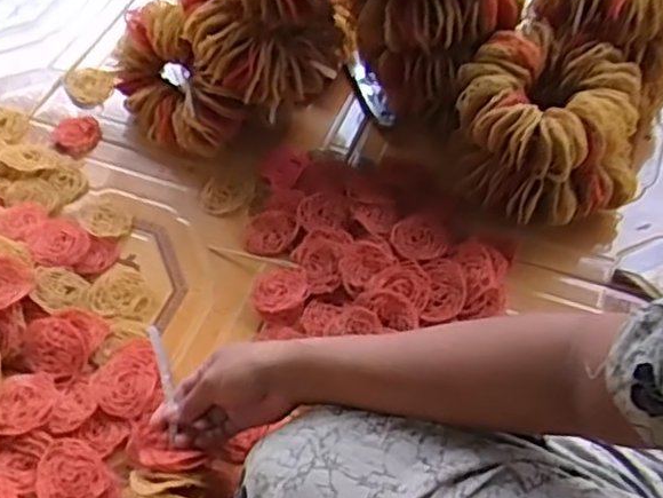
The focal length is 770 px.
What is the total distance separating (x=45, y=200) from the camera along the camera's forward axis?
0.866 metres

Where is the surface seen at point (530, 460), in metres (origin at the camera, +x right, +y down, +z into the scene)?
(0.142, 0.150, 0.542)

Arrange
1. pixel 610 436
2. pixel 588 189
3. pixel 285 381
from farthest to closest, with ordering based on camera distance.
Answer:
pixel 588 189 → pixel 285 381 → pixel 610 436

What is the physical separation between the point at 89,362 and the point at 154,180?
0.237 meters

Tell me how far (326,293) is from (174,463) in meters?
0.224

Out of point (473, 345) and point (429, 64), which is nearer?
point (473, 345)

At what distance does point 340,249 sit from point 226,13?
0.875ft

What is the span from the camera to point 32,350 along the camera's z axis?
74.0 cm

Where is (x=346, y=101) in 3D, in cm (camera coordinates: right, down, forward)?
(2.0, -18.6, 96.6)

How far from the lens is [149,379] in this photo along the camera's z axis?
721 millimetres

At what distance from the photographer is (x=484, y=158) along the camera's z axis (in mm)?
784

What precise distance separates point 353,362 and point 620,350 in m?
0.206

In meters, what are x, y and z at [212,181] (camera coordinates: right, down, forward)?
(-0.137, -0.077, 0.877)

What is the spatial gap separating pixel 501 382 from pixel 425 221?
1.005ft

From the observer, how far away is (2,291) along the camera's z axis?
75.7 cm

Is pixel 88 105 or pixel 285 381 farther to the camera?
pixel 88 105

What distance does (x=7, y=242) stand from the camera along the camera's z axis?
79.0 centimetres

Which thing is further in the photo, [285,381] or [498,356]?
[285,381]

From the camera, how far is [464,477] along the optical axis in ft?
1.708

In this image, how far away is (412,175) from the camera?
2.876 ft

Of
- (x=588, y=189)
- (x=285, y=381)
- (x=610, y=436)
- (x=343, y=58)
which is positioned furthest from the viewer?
(x=343, y=58)

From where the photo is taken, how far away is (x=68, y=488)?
66.4 centimetres

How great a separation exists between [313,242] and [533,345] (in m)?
0.326
